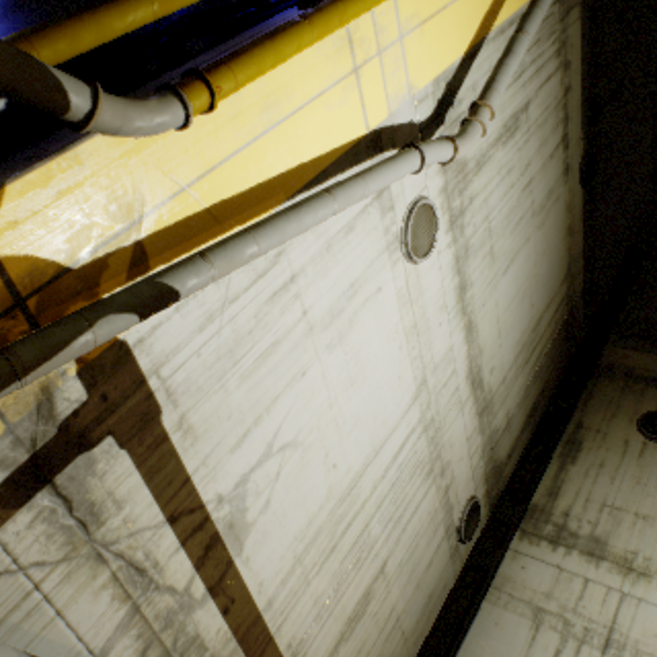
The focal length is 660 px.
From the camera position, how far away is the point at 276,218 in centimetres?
517

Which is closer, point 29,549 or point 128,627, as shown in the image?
point 29,549

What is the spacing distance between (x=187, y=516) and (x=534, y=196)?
8306 mm

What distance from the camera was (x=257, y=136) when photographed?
5.50 m

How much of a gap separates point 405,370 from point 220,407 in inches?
132

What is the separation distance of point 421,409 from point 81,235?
231 inches

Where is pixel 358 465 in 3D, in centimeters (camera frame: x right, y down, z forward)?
(35, 163, 793)

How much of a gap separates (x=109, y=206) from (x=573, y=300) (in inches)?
476

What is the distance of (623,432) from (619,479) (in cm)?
123

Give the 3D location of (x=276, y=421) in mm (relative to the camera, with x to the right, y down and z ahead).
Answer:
(-520, 907, 6434)

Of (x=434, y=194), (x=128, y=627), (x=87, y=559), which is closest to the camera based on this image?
(x=87, y=559)

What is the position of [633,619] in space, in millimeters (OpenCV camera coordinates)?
(4767, 4543, 10511)

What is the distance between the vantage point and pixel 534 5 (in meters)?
8.32

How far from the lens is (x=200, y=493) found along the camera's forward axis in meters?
5.72

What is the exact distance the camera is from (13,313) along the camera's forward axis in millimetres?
4023

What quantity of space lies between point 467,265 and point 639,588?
20.1 ft

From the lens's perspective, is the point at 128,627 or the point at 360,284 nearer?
the point at 128,627

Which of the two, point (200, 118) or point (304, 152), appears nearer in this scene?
point (200, 118)

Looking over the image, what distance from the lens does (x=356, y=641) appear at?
28.6ft

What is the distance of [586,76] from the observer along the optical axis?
12.4 m

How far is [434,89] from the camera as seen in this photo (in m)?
7.81

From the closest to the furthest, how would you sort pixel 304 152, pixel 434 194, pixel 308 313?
pixel 304 152 < pixel 308 313 < pixel 434 194

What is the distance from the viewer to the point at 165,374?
5139mm
